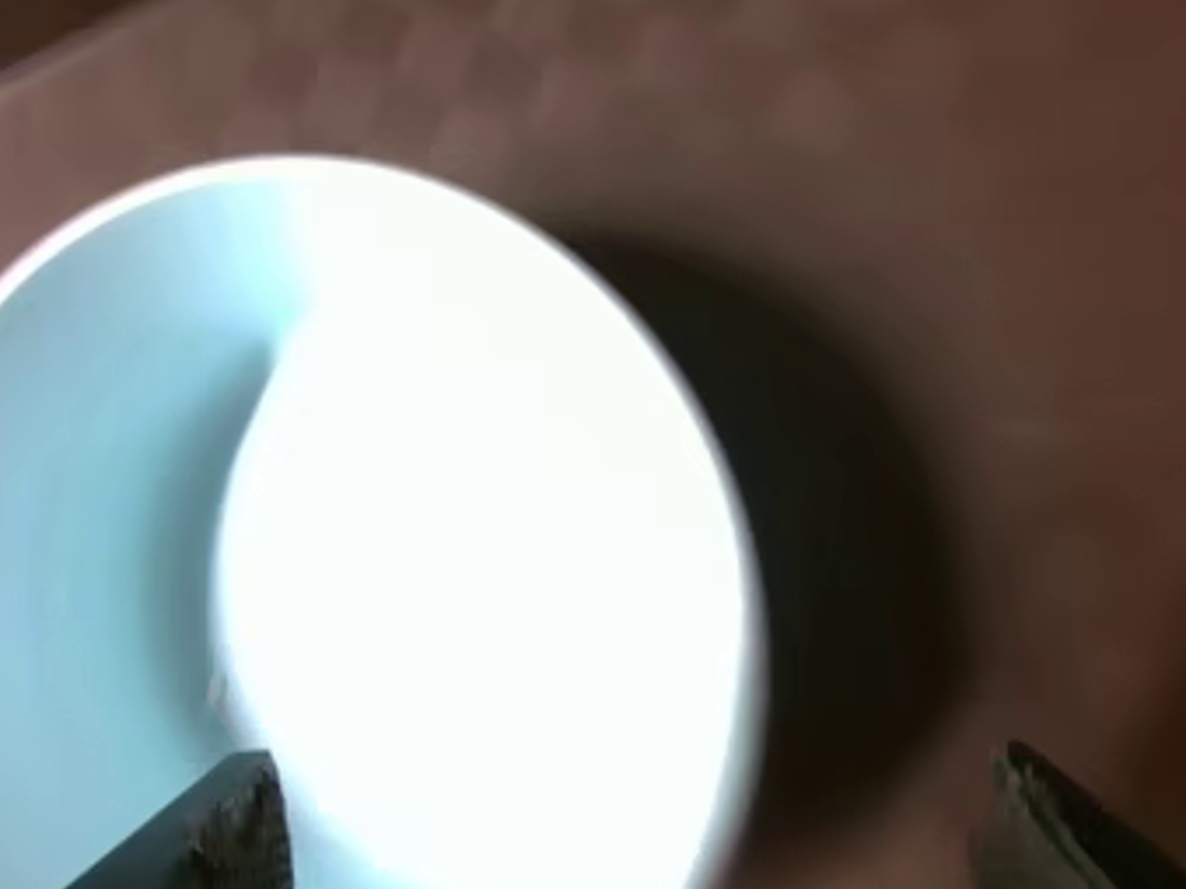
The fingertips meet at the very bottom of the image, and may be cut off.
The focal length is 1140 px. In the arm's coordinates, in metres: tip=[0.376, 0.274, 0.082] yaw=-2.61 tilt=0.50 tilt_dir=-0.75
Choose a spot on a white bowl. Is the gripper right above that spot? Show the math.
White bowl: at (253, 593)
Spot straight below the gripper: (728, 672)
Gap right in the picture: about -0.075 m
Gap up in the picture: about 0.013 m
Picture right, in the arm's axes = (cos(yaw), sin(yaw)) = (cos(-2.61), sin(-2.61)) = (-0.862, -0.507)
Picture up, in the arm's axes = (-sin(yaw), cos(yaw)) = (0.507, -0.862)
Move = gap right * picture right + gap up * picture up = -0.075 * (-0.862, -0.507) + 0.013 * (0.507, -0.862) = (0.071, 0.027) m
New position = tip + move = (0.376, 0.274) + (0.071, 0.027) = (0.447, 0.301) m
Length of the move = sqrt(0.071^2 + 0.027^2) = 0.076 m
Lined up (within 0.02 m)? 0.076 >= 0.02, so no
